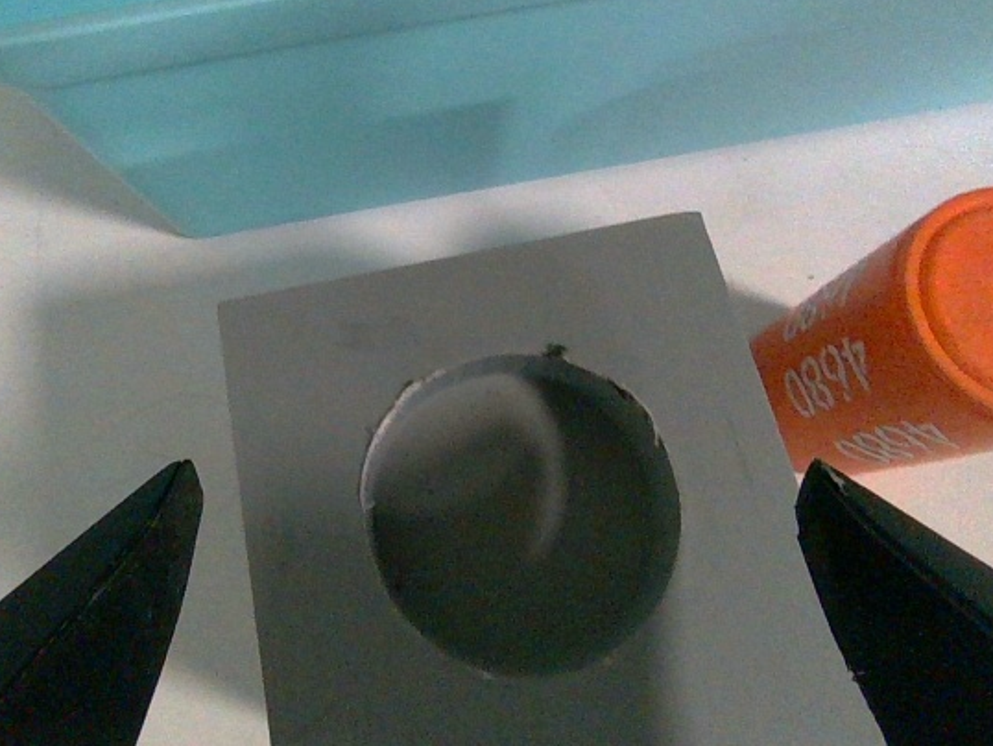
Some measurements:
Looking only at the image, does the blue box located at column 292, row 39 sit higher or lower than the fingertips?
higher
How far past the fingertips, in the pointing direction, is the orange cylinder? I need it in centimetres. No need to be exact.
roughly 4 cm
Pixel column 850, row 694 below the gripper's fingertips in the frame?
yes
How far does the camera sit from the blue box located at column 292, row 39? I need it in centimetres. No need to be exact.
roughly 13 cm
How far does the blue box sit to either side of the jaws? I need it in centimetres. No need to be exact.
3 cm to the left
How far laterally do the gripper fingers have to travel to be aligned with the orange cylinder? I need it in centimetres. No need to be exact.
8 cm to the right
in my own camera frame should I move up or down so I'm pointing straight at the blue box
up
